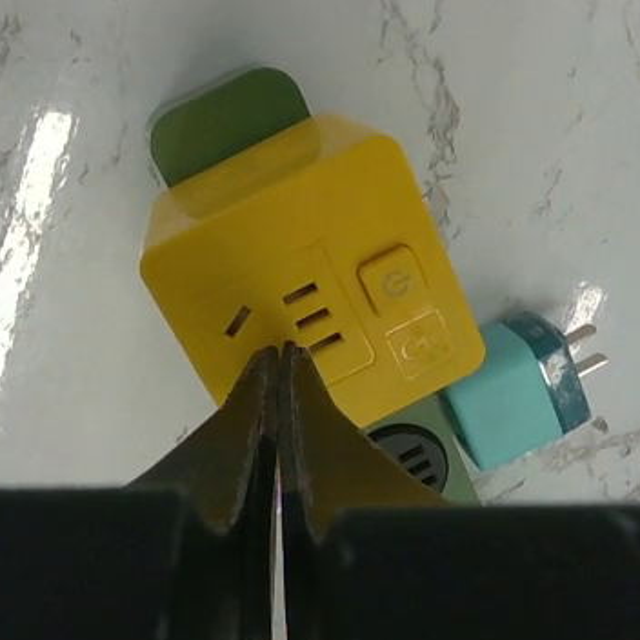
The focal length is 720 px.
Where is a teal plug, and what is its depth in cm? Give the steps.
Location: (524, 400)
Edge pixels: (450, 416), (573, 358)
Apparent size = sqrt((573 - 450)**2 + (416 - 358)**2) = 136 px
True size ~ 4.7 cm
Distance = focal length * true size / apparent size = 720 * 4.7 / 136 = 24.9 cm
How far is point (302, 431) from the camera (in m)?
0.098
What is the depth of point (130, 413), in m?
0.245
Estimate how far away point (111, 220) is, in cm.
22.7
